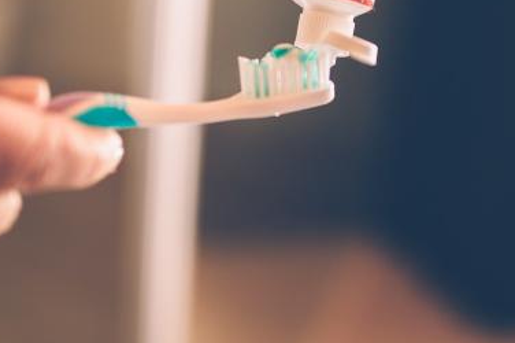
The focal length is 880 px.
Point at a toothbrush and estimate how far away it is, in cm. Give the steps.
Position in the image: (252, 99)
Edge pixels: (49, 110), (329, 77)
Size in pixels = √((329 − 49)² + (110 − 77)²) = 282 px
True size ≈ 8.8 cm
Depth = focal length × true size / size in pixels = 880 × 8.8 / 282 = 27.5 cm
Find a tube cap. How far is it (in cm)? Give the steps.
Position in the image: (334, 34)
Edge pixels: (297, 19), (378, 55)
Size in pixels = √((378 − 297)² + (55 − 19)²) = 89 px
True size ≈ 2.8 cm
Depth = focal length × true size / size in pixels = 880 × 2.8 / 89 = 27.7 cm
